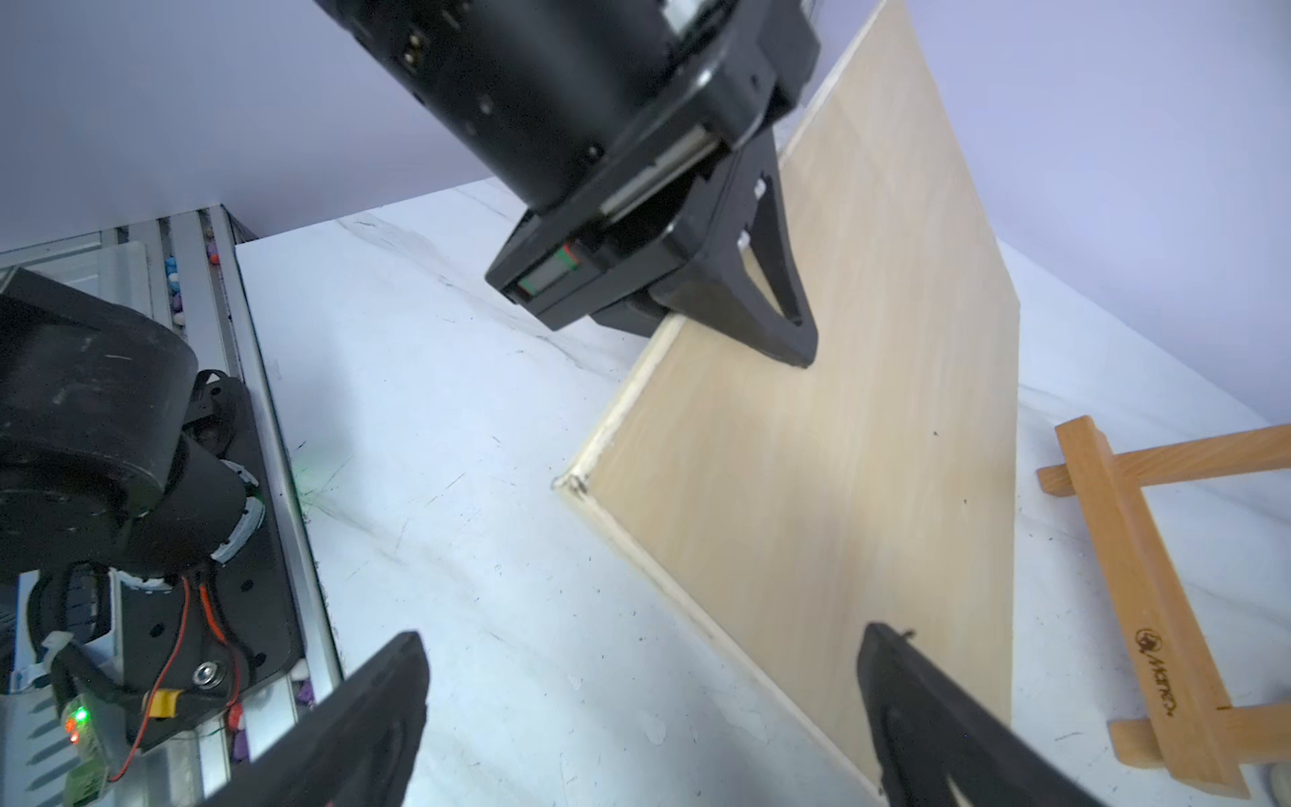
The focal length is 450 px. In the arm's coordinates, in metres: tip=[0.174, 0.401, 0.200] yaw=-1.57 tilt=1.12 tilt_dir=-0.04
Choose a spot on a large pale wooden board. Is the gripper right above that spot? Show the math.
Large pale wooden board: pixel (838, 455)
Going straight down, the gripper lands at: (607, 723)
Offset right in the image: about 0.078 m
Offset up in the image: about 0.071 m
Image right, in the arm's axes = (cos(yaw), sin(yaw)) = (cos(-1.57), sin(-1.57)) = (0.001, -1.000)
Image up, in the arm's axes = (-sin(yaw), cos(yaw)) = (1.000, 0.001)
Move = offset right * image right + offset up * image up = 0.078 * (0.001, -1.000) + 0.071 * (1.000, 0.001) = (0.071, -0.078) m
Target = tip + move = (0.174, 0.401) + (0.071, -0.078) = (0.245, 0.323) m
Length of the move = sqrt(0.071^2 + (-0.078)^2) = 0.105 m
Lined up (within 0.02 m)? 0.105 >= 0.02, so no
